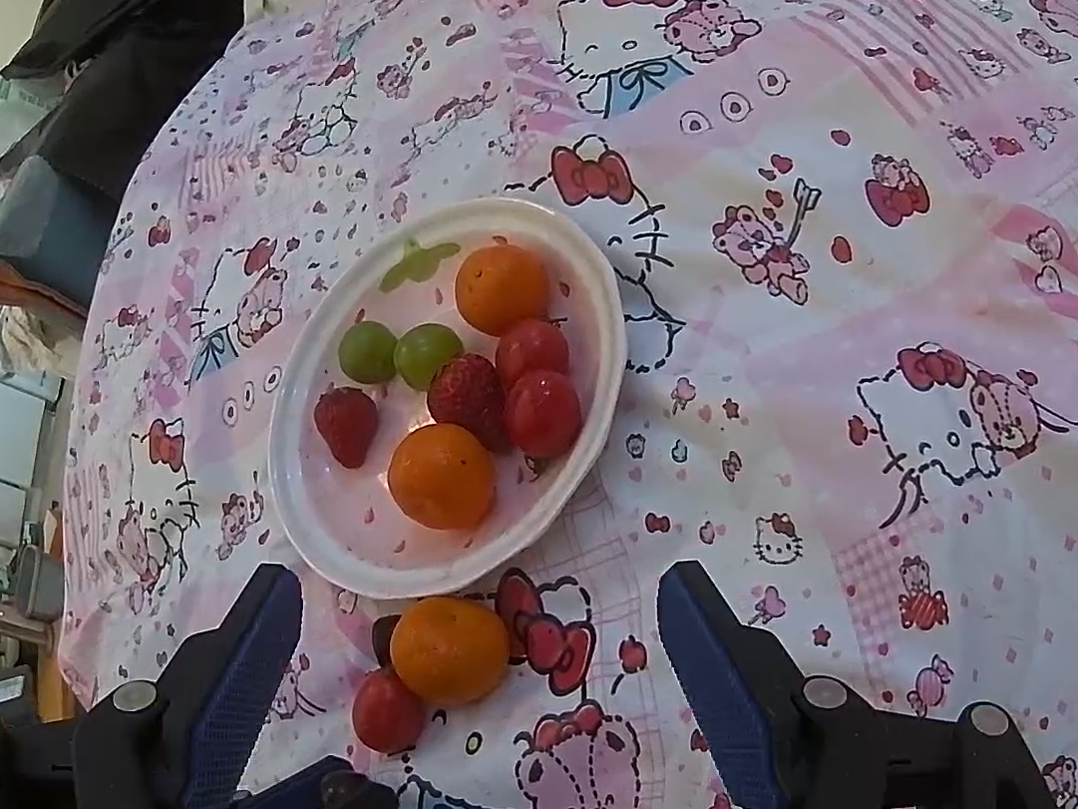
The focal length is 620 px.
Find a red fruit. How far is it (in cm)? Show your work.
Position in the image: (345, 413)
Edges: (332, 454), (357, 389)
Span in pixels = sqrt((357 - 332)**2 + (454 - 389)**2) = 70 px
True span ~ 3.5 cm
Depth = focal length * true span / span in pixels = 620 * 3.5 / 70 = 31.0 cm
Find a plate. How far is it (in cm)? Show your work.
Position in the image: (340, 517)
Edges: (321, 574), (570, 221)
Span in pixels = sqrt((570 - 321)**2 + (574 - 221)**2) = 432 px
True span ~ 19.4 cm
Depth = focal length * true span / span in pixels = 620 * 19.4 / 432 = 27.8 cm
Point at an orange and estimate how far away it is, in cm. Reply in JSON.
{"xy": [451, 647], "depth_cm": 20.7}
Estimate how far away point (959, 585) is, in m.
0.129
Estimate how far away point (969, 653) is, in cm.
12.0
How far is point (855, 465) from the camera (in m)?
0.163
